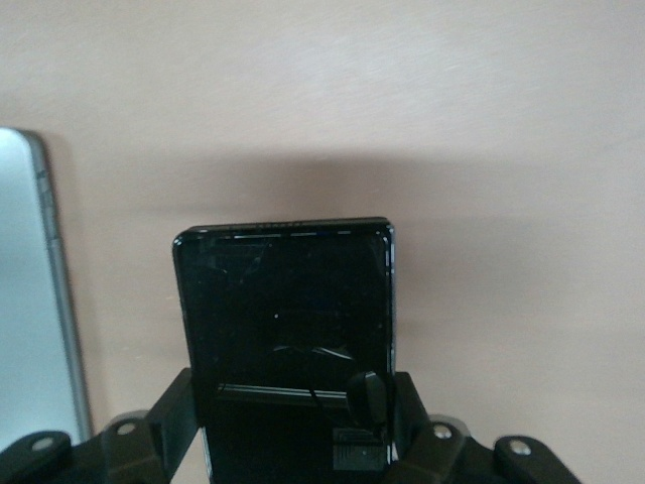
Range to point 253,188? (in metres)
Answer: 0.190 m.
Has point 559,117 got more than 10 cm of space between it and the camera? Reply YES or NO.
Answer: YES.
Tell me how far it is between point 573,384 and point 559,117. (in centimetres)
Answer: 13.6 cm.
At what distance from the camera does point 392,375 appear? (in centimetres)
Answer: 13.2 cm.
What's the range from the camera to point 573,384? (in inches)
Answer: 8.0 in.
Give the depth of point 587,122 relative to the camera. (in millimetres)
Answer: 168 mm.
